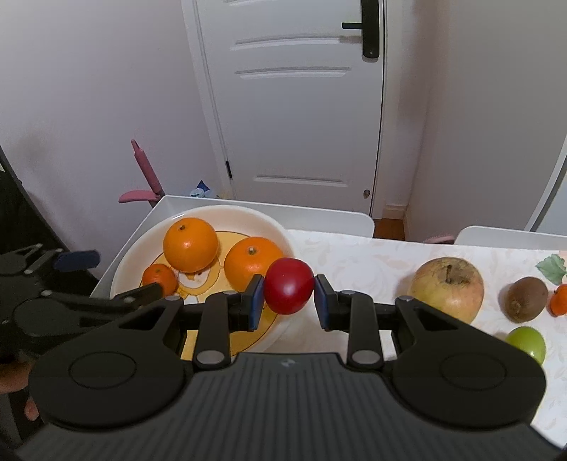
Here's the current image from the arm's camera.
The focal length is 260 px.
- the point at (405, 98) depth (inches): 36.8
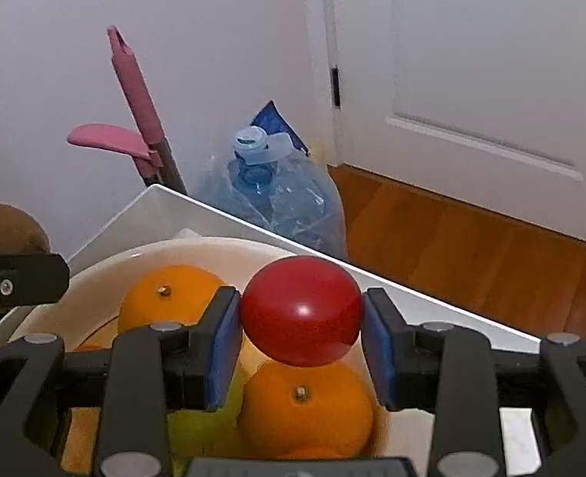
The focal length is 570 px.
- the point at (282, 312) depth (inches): 5.2
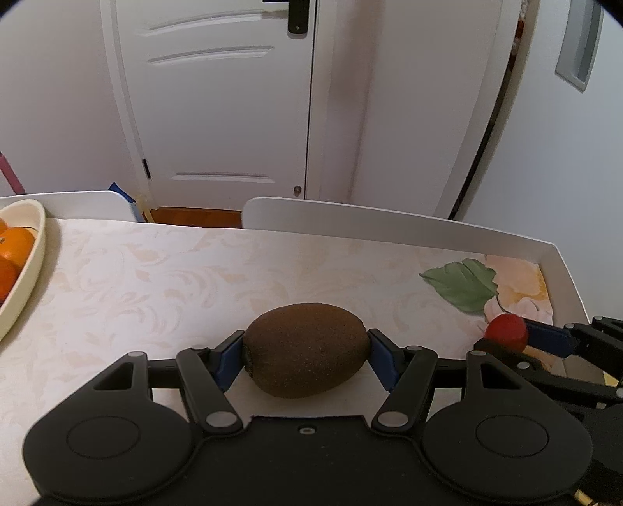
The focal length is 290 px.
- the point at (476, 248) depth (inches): 8.4
